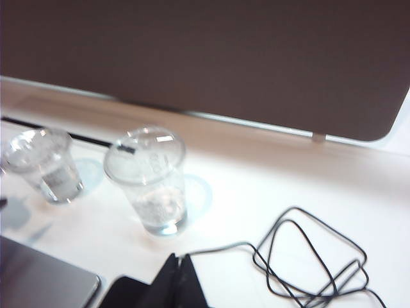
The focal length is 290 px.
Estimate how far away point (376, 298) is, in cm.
34.0
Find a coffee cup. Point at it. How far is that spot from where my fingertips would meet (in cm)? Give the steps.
Where the fingertips would meet: pixel (181, 266), depth ≈ 9.6 cm
Coffee cup: pixel (45, 164), depth ≈ 41.0 cm
Ahead = object depth − fingertip depth = 41.0 − 9.6 = 31.4 cm
Right of the fingertips ≈ -22.0 cm
Down from the fingertips ≈ -2.1 cm
Total distance = √(ahead² + right² + down²) = √(31.4² + (-22.0)² + (-2.1)²) = 38.4 cm
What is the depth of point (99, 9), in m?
0.493
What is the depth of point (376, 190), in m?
0.450
